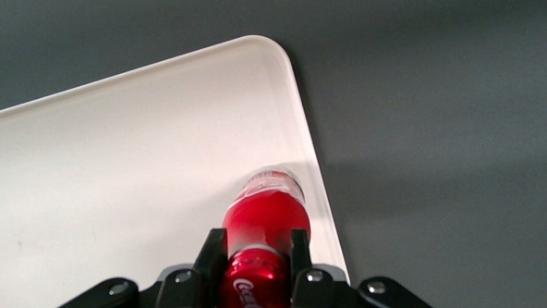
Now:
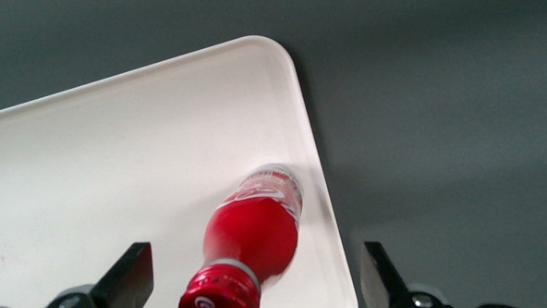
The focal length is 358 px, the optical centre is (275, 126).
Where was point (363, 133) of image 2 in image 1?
[355, 126]
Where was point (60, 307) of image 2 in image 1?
on the gripper
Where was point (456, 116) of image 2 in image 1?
[442, 110]
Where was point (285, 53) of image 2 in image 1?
[283, 51]
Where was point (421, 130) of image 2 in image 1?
[410, 124]
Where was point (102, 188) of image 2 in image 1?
[110, 179]
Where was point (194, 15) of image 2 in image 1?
[197, 16]
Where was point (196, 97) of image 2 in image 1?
[199, 93]
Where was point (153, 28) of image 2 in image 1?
[159, 28]
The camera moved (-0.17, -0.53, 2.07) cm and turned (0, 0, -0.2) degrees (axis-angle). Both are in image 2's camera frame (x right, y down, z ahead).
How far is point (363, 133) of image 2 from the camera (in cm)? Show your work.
Same point in image 1: (355, 126)
Lens distortion: small
Corrected for the turn = (355, 126) rotated by (0, 0, 0.2) degrees = (355, 126)
Shift in x = 355 - 363 = -8 px, too small to triangulate
Depth ≈ 29.8 cm
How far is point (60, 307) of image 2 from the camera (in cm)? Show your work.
Same point in image 1: it moves with the camera, so can't triangulate
Depth ≈ 9.6 cm
